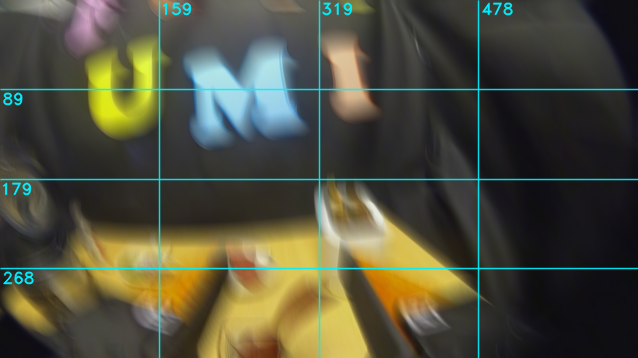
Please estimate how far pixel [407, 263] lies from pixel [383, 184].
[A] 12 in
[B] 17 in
[B] 17 in
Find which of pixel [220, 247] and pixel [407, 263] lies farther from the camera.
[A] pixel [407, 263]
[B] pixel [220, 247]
[B] pixel [220, 247]
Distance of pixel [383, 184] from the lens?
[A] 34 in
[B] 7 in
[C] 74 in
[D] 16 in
[A] 34 in
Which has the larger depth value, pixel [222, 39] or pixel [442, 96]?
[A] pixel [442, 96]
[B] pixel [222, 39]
[A] pixel [442, 96]
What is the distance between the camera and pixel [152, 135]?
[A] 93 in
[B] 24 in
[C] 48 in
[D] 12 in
[B] 24 in
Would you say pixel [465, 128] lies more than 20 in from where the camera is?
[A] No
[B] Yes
[B] Yes
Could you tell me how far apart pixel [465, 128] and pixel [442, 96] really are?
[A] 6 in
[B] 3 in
[A] 6 in
